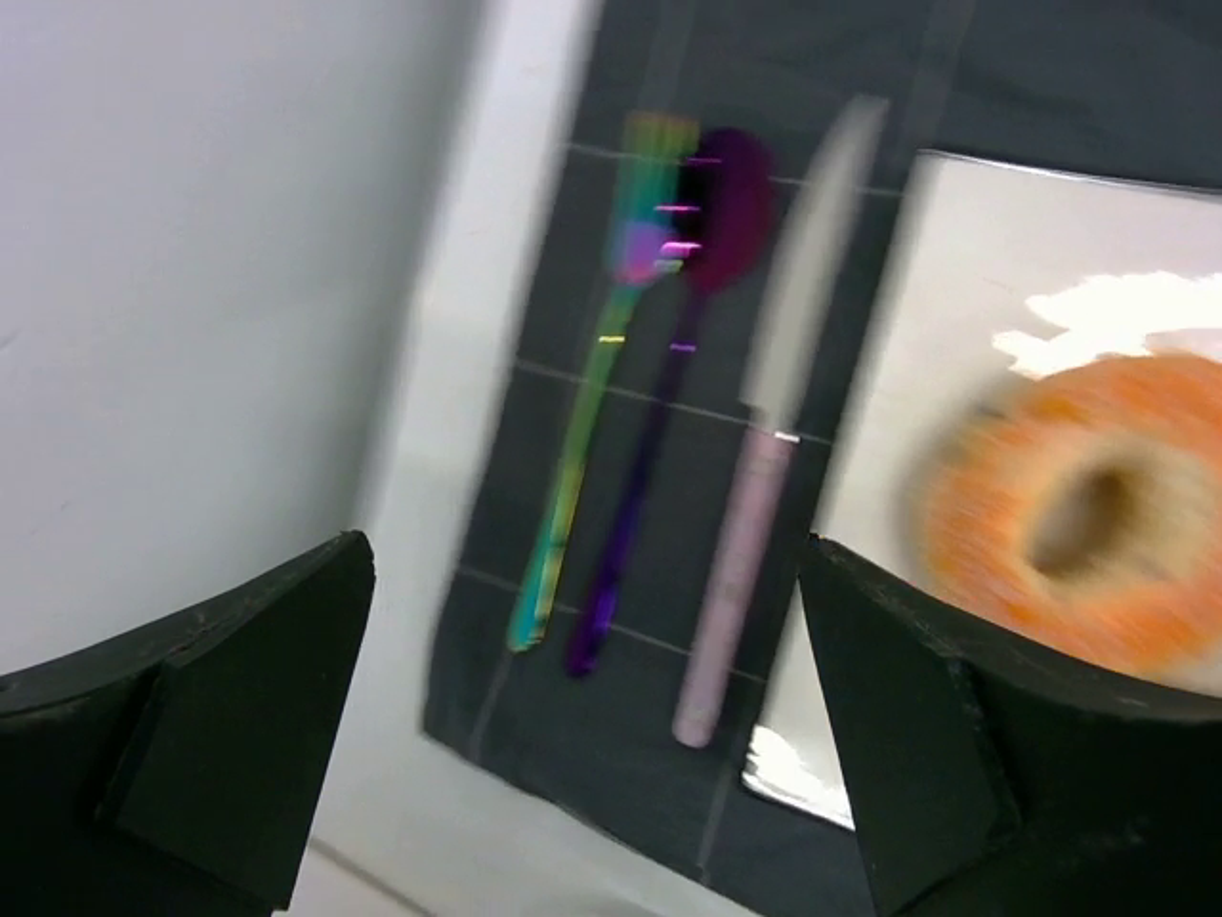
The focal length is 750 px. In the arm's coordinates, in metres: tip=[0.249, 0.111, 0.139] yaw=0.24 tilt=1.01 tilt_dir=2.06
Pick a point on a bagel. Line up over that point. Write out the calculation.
Bagel: at (1072, 505)
Spot straight below the gripper: (732, 538)
Gap right in the image ~ 0.102 m
Gap up in the image ~ 0.009 m
Image right, in the arm's axes = (cos(yaw), sin(yaw)) = (cos(0.24), sin(0.24)) = (0.971, 0.238)
Image up, in the arm's axes = (-sin(yaw), cos(yaw)) = (-0.238, 0.971)
Move = gap right * image right + gap up * image up = 0.102 * (0.971, 0.238) + 0.009 * (-0.238, 0.971) = (0.097, 0.033) m
Goal = tip + move = (0.249, 0.111) + (0.097, 0.033) = (0.346, 0.144) m
Length of the move = sqrt(0.097**2 + 0.033**2) = 0.102 m
Lined up before moving (within 0.02 m)? 0.102 >= 0.02, so no
